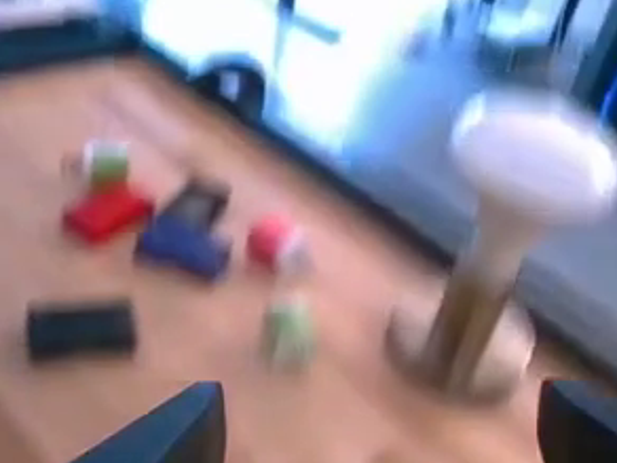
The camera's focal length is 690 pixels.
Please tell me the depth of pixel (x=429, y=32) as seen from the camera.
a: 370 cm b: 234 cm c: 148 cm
a

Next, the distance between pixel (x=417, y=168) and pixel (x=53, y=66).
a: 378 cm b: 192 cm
b

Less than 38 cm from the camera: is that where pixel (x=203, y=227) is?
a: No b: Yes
a

